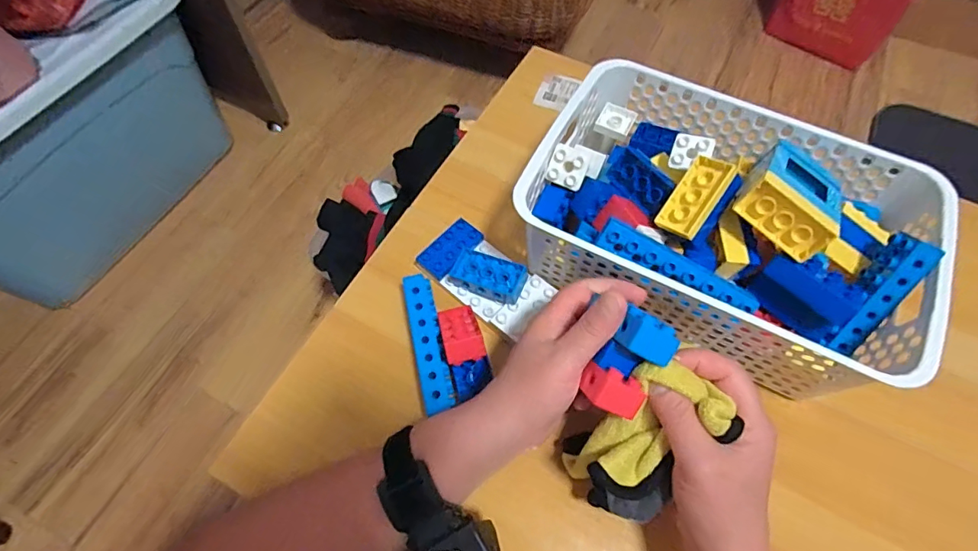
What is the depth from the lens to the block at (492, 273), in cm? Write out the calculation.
Edges: (454, 263), (523, 288)
Physical size across the view ≈ 6.6 cm
Apparent size = √((523 - 454)² + (288 - 263)²) = 73 px
Focal length ≈ 490 px
Depth = focal length × physical size / apparent size = 490 × 6.6 / 73 = 44.3 cm
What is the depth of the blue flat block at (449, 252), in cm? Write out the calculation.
Edges: (425, 270), (472, 225)
Physical size across the view ≈ 6.2 cm
Apparent size = √((472 - 425)² + (270 - 225)²) = 65 px
Depth = focal length × physical size / apparent size = 490 × 6.2 / 65 = 46.7 cm
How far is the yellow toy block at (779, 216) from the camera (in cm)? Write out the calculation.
Edges: (747, 189), (824, 249)
Physical size across the view ≈ 7.1 cm
Apparent size = √((824 - 747)² + (249 - 189)²) = 98 px
Depth = focal length × physical size / apparent size = 490 × 7.1 / 98 = 35.5 cm
